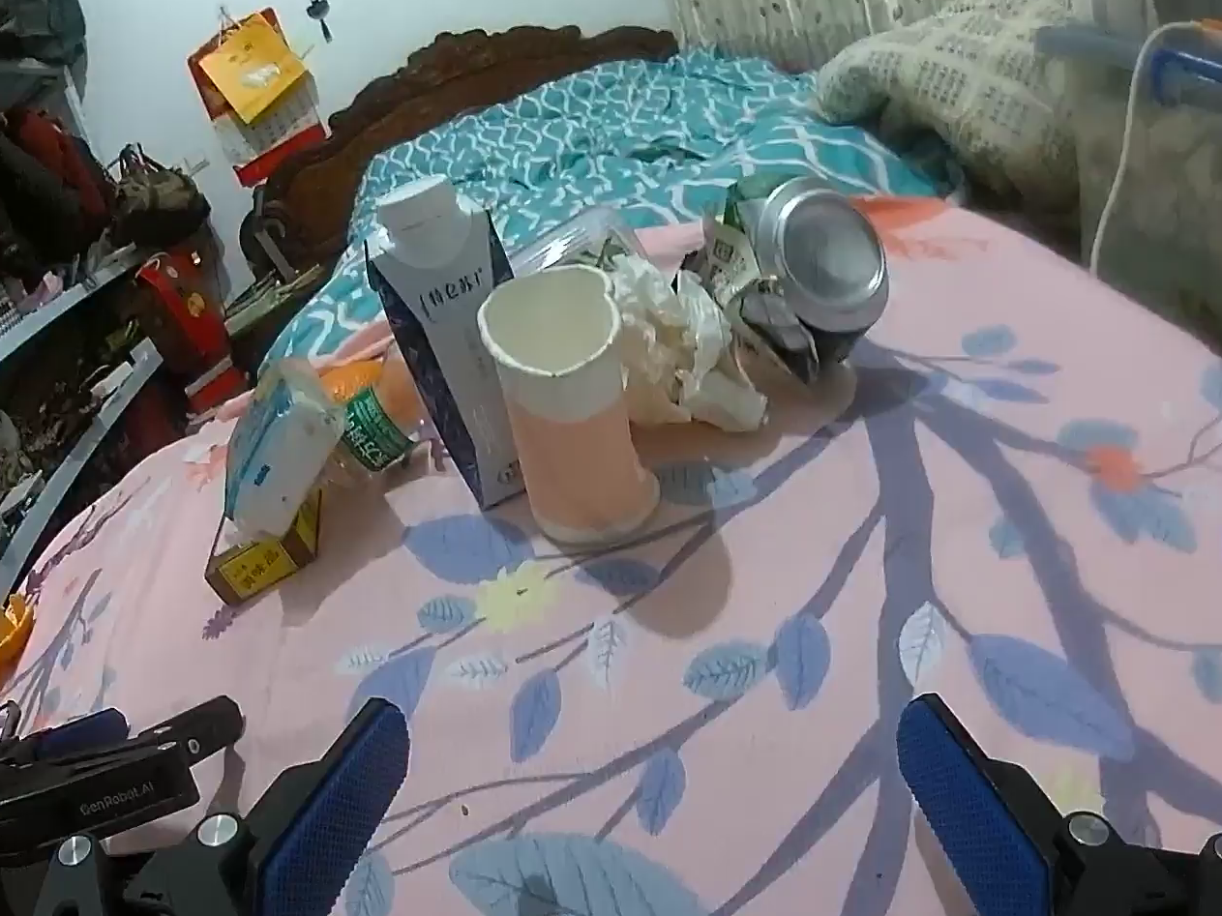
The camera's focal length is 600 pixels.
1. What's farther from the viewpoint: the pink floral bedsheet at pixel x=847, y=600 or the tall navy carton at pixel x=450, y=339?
My answer is the tall navy carton.
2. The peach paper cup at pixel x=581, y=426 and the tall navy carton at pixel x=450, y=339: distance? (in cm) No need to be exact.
~7 cm
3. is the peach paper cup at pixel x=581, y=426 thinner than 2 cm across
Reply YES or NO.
NO
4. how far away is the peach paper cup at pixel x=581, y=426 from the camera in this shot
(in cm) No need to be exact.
Estimated at 18 cm.
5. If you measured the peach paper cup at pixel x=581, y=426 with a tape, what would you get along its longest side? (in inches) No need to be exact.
I'd guess 4 in.
